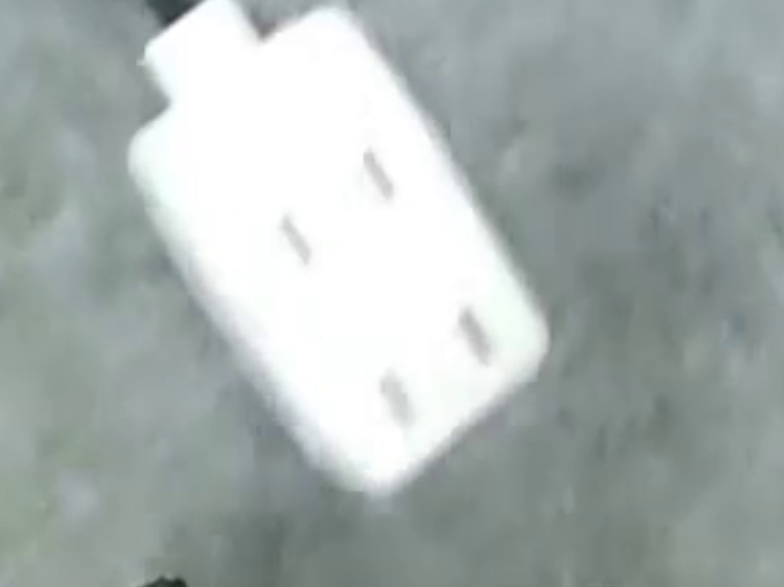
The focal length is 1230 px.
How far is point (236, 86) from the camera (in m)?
0.141
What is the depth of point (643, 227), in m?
0.179
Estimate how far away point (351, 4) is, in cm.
16.0
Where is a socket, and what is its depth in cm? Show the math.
Position in the image: (337, 274)
Opposite edges: (132, 176), (357, 21)
Span in pixels = √((357 − 132)² + (176 − 21)²) = 273 px
Physical span ≈ 3.3 cm
Depth = focal length × physical span / span in pixels = 1230 × 3.3 / 273 = 14.9 cm
